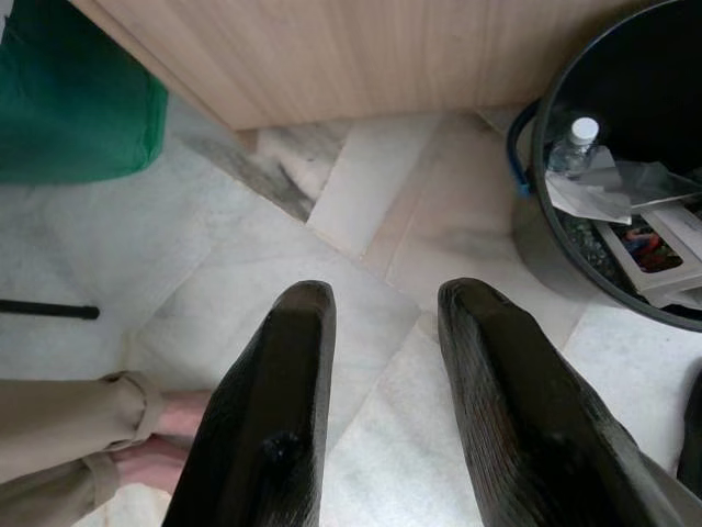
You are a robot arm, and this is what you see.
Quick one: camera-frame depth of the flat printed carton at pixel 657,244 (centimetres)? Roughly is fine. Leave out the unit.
47
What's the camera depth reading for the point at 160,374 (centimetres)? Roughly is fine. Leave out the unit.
75
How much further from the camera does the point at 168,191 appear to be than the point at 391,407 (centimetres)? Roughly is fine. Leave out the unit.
14
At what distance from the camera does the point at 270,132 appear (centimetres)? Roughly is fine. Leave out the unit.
76
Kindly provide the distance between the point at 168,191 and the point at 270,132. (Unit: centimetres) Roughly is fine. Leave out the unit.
22
